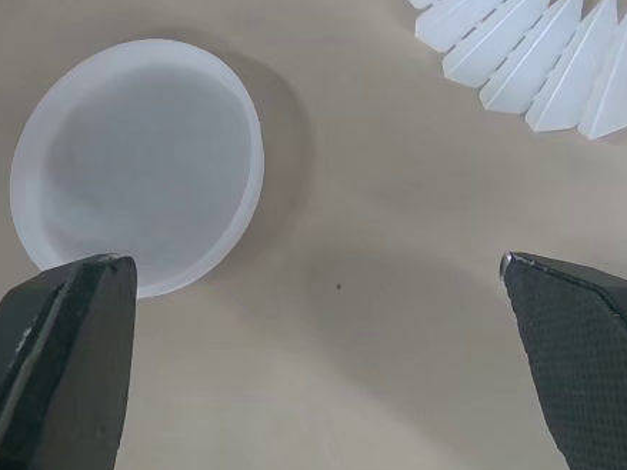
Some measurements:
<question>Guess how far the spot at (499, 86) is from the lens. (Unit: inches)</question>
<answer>5.8 inches.</answer>
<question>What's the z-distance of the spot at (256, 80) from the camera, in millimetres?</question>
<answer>171 millimetres.</answer>
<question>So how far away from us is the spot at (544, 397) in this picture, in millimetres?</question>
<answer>94 millimetres.</answer>
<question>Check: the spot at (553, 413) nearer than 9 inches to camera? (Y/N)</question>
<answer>Y.</answer>
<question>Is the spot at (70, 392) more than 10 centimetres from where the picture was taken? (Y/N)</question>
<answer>N.</answer>
